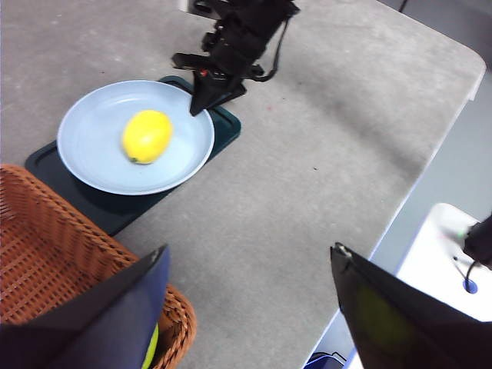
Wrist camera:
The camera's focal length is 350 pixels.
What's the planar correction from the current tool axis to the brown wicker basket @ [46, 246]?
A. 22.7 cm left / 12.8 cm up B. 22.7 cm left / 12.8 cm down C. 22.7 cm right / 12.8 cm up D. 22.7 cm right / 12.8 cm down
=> B.
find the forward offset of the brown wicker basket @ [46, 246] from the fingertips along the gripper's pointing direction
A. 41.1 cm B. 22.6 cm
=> B.
